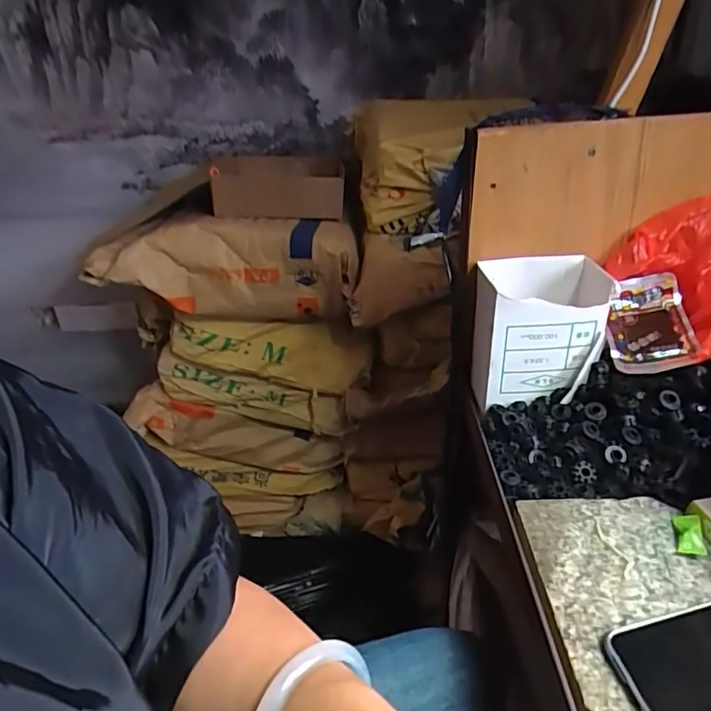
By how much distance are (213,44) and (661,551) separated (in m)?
1.42

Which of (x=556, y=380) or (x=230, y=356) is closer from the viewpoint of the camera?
(x=556, y=380)

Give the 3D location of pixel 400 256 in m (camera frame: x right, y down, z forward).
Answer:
(0.092, -0.204, 1.051)

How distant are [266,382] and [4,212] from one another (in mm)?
1051

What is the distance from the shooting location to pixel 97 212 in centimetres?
153.8

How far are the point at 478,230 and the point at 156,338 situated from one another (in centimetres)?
103.0

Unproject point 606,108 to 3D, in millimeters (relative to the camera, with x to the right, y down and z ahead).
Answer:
(246, -242, 499)

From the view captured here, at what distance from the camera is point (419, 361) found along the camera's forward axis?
1149 millimetres

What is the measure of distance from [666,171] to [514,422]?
300 millimetres

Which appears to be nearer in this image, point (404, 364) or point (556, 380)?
point (556, 380)

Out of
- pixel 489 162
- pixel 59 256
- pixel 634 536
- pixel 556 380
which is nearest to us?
pixel 634 536

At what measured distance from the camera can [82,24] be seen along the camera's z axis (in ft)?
4.26

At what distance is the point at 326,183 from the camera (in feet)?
3.54

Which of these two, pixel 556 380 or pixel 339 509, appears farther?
pixel 339 509

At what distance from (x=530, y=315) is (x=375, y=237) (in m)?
0.62

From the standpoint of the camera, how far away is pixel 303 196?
43.17 inches

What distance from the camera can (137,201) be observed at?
1523 millimetres

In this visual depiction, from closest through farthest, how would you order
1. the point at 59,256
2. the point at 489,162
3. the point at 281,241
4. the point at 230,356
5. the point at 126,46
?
the point at 489,162 → the point at 281,241 → the point at 230,356 → the point at 126,46 → the point at 59,256

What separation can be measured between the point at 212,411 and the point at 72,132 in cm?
91.1

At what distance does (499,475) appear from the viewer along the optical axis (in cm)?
47.1

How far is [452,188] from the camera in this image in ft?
1.77

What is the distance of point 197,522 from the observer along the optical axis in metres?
0.31

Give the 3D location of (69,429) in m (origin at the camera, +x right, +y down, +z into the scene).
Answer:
(-0.151, 0.039, 0.269)
